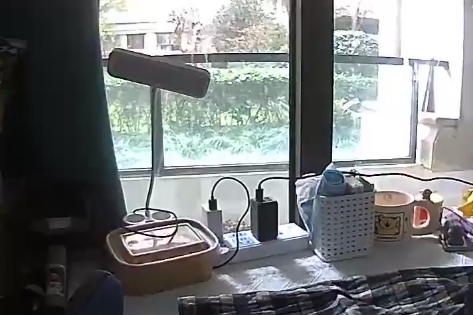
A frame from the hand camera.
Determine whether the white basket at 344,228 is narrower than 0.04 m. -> no
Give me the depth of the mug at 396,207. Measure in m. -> About 0.693 m from the camera.
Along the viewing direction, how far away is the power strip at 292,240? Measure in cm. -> Its depth is about 70.1 cm.
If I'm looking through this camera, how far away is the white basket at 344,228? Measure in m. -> Looks like 0.659 m.
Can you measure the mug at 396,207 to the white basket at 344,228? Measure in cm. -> 10.5 cm
